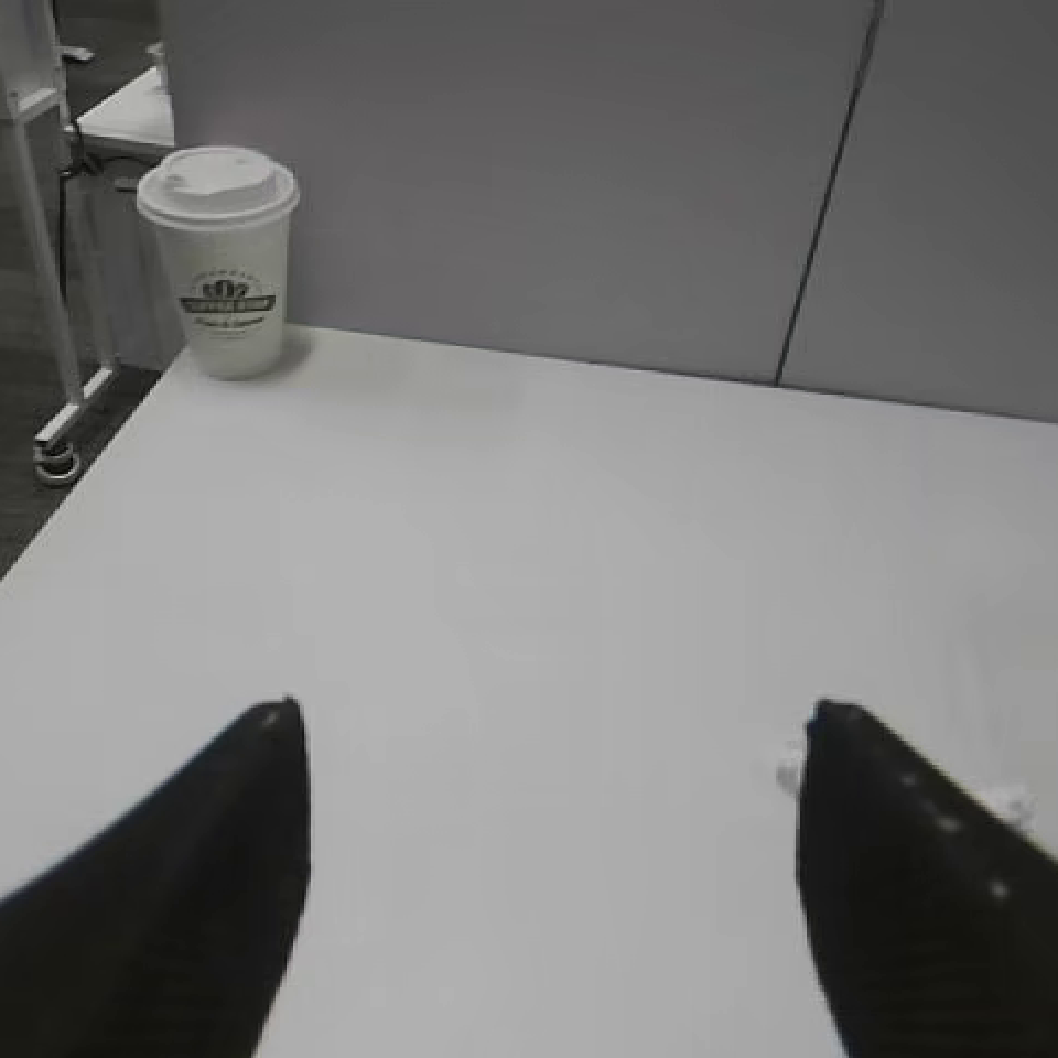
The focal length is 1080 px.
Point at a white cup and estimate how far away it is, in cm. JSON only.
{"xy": [221, 203], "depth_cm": 60.5}
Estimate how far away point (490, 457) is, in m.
0.642
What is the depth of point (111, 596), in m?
0.527
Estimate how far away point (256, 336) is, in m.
0.665
